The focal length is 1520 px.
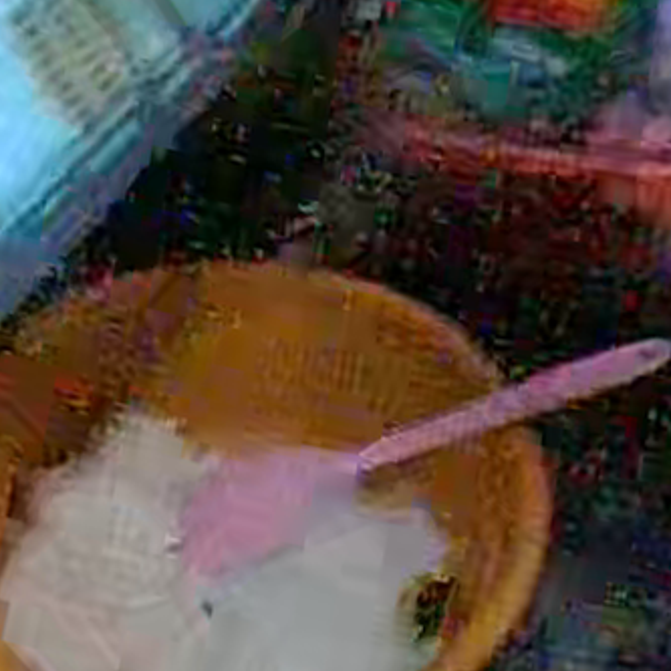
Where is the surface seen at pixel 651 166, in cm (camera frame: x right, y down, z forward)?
(16.0, -8.6, 79.3)

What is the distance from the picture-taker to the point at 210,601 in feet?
2.444

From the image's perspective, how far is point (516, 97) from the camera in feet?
2.602

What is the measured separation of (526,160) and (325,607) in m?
0.245

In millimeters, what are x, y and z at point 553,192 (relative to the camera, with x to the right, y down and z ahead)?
(108, -71, 774)

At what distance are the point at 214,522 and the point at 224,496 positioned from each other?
0.014 m

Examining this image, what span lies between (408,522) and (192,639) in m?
0.120

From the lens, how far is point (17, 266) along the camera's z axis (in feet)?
1.999

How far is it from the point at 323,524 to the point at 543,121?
23.4 centimetres

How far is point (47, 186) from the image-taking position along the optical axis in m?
0.607

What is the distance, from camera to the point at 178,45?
2.095 feet

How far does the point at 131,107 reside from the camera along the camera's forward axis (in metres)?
0.630

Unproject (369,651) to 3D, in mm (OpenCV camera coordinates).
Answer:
(16, 155, 747)

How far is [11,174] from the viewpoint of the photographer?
590 millimetres

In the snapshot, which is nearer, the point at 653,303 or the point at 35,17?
the point at 35,17

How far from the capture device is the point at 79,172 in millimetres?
619

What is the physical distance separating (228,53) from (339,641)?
291 millimetres

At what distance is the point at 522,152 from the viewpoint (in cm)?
77.9

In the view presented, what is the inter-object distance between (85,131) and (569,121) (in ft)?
0.937

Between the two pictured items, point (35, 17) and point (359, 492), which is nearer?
point (35, 17)
